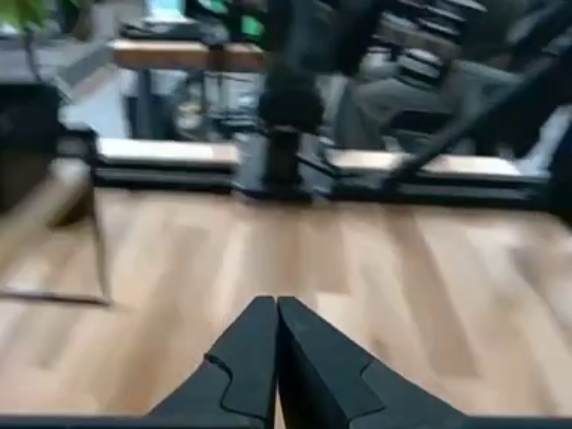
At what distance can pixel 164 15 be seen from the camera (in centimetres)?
189.4

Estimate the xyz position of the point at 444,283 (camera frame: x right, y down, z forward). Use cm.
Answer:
(16.6, 7.4, 52.9)

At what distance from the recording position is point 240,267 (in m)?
0.534

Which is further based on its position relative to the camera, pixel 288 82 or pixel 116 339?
pixel 288 82

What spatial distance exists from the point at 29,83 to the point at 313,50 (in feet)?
0.694

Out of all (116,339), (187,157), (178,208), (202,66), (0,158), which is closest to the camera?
(0,158)

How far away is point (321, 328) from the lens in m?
0.087

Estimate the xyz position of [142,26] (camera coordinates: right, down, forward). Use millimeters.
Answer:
(-549, -715, 1837)

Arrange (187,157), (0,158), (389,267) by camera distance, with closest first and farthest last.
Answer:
(0,158), (389,267), (187,157)

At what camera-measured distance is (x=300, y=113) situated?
62.9cm

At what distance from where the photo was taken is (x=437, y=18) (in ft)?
0.972

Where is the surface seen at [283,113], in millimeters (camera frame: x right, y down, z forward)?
(-5, -127, 627)

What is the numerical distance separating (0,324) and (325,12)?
0.387 meters

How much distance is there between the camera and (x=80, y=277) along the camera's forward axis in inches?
19.62

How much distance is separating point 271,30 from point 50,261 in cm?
35.9

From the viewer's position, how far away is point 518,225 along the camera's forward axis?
65.3 centimetres

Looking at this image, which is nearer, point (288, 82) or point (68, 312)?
point (68, 312)

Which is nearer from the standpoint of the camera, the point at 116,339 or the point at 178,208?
the point at 116,339

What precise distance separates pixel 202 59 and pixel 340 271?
4.282 feet

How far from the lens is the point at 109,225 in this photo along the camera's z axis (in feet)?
1.954

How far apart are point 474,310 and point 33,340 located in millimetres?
419

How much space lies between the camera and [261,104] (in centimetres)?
62.0

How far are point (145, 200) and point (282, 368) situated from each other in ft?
1.966
